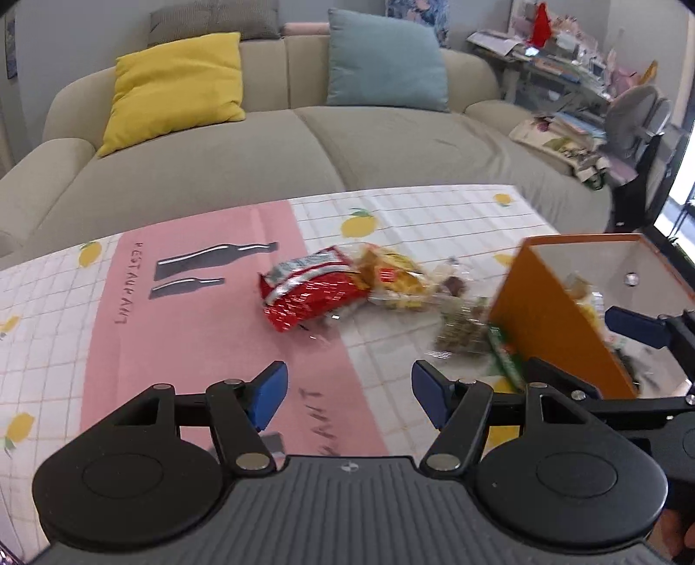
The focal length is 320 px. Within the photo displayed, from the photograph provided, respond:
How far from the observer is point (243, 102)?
3.047 ft

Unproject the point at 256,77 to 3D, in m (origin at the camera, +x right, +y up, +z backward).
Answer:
(-0.319, 0.734, -0.907)

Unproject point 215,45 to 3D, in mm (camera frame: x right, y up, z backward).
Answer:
(-425, 780, -743)

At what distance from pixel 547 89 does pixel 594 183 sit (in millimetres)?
729

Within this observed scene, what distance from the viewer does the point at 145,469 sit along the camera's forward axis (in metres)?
0.050

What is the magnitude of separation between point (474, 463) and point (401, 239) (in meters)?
0.416

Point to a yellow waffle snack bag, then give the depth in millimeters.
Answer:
[391,278], 316 millimeters

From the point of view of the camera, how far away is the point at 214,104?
736 millimetres

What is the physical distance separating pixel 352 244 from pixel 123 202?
45.8 centimetres

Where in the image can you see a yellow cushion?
(174,91)

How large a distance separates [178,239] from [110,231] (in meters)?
0.165

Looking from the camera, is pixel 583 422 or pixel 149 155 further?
pixel 149 155

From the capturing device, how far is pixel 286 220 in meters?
0.475

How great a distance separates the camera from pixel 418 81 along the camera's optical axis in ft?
3.133

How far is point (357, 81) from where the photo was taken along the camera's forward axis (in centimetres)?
92.6

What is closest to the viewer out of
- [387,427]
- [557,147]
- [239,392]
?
[239,392]

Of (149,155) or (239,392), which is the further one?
(149,155)

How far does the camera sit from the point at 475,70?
1137 mm

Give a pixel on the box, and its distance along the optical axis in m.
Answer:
(547,317), 0.261 m

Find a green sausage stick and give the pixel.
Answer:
(504, 357)

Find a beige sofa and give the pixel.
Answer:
(261, 152)

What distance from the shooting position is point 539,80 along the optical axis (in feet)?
3.858

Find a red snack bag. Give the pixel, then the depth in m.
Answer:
[311,294], 0.315 m
